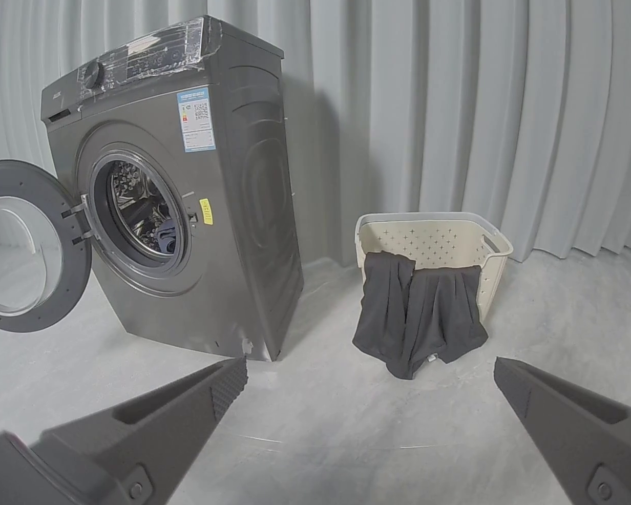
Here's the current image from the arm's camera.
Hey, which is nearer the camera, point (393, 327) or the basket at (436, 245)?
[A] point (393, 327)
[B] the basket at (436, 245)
[A] point (393, 327)
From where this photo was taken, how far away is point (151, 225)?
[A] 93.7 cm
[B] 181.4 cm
[A] 93.7 cm
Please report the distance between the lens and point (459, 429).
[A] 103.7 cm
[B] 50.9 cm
[B] 50.9 cm
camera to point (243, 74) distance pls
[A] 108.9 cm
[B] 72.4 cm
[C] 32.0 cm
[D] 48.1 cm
[D] 48.1 cm
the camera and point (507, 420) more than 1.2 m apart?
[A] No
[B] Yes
[A] No
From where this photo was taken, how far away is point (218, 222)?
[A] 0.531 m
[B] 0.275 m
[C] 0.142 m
[A] 0.531 m
